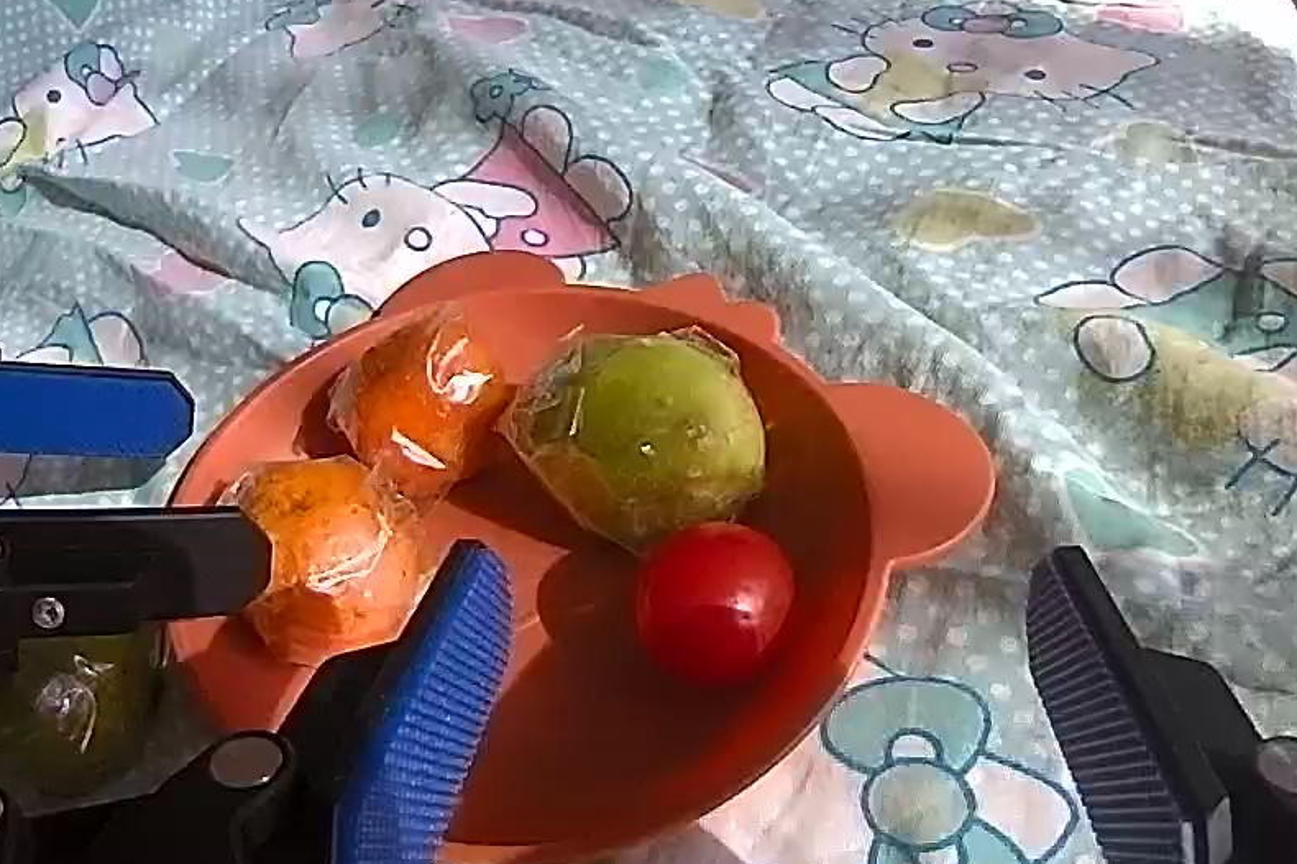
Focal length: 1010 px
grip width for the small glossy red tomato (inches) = 1.0
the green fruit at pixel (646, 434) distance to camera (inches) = 7.1
